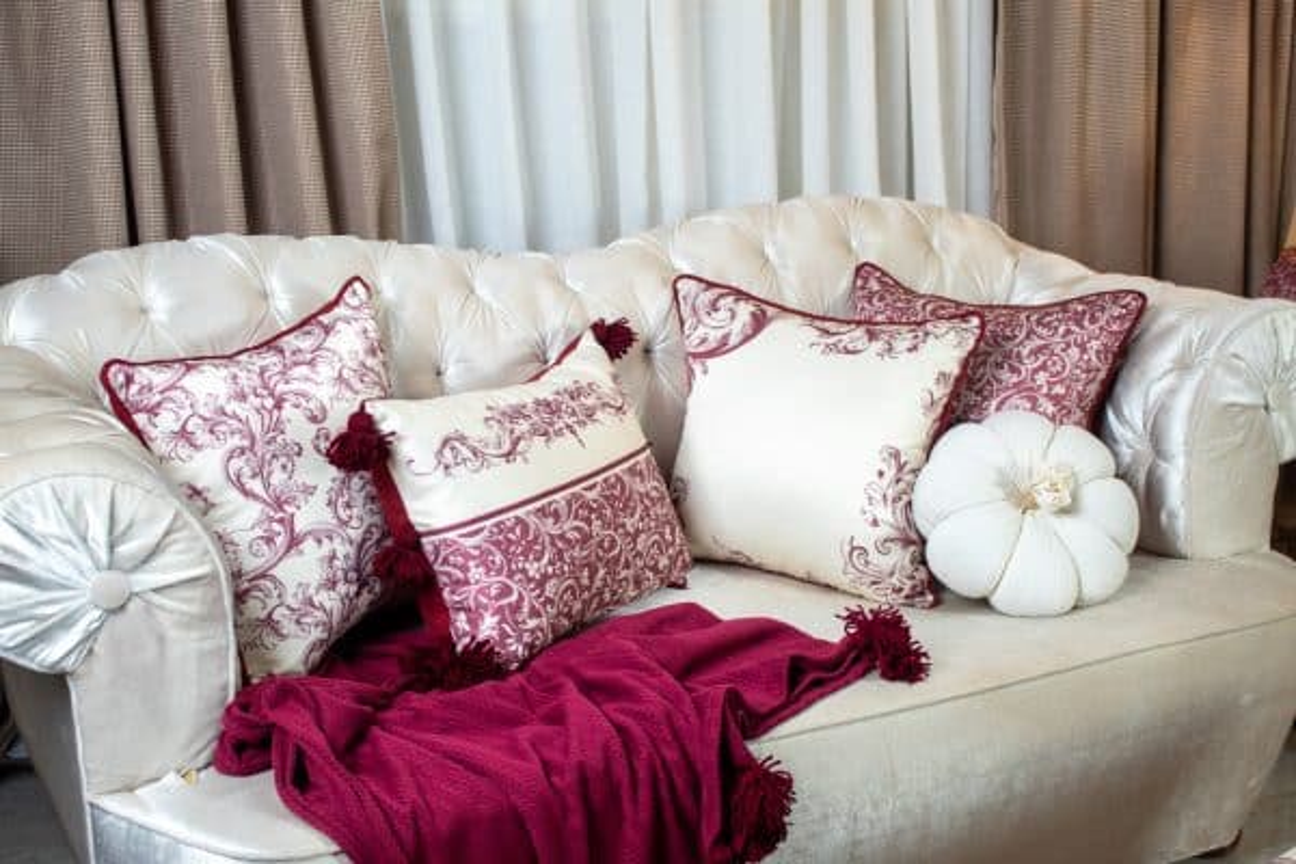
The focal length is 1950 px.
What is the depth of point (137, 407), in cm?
265.5
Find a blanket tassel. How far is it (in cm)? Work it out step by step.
Location: (886, 642)
Edge pixels: (847, 610), (925, 677)
Size in the image = sqrt((925 - 847)^2 + (677 - 610)^2) = 103 px
Actual size: about 13.8 cm
Depth = focal length * actual size / size in the image = 1950 * 13.8 / 103 = 261.3 cm
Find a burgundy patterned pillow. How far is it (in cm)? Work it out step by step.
Location: (273, 469)
Edge pixels: (251, 348), (307, 668)
Size in the image = sqrt((307 - 251)^2 + (668 - 348)^2) = 325 px
Actual size: about 44.4 cm
Depth = focal length * actual size / size in the image = 1950 * 44.4 / 325 = 266.4 cm
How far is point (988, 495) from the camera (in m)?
2.827
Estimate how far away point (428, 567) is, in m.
2.708
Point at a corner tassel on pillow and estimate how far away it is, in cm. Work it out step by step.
Location: (450, 666)
Edge pixels: (402, 668), (500, 664)
Size in the image = sqrt((500 - 402)^2 + (668 - 664)^2) = 98 px
Actual size: about 13.1 cm
Depth = focal length * actual size / size in the image = 1950 * 13.1 / 98 = 260.7 cm
